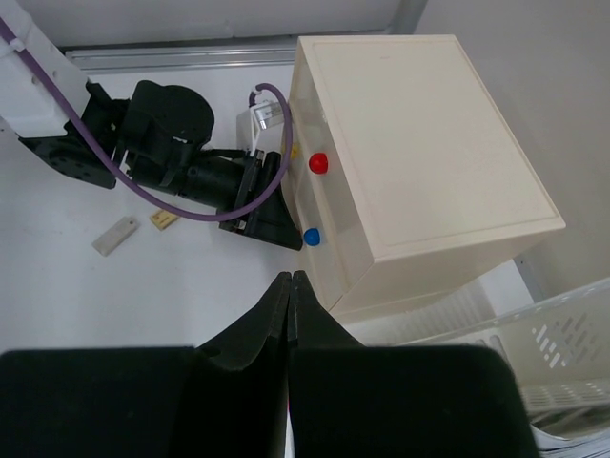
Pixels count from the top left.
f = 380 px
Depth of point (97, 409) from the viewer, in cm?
3.1 centimetres
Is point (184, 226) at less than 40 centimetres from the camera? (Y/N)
N
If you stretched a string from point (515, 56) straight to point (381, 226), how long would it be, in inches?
17.5 inches
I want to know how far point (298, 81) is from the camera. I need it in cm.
37.3 centimetres
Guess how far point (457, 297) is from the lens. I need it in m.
0.525 metres
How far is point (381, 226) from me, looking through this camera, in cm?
27.0 centimetres
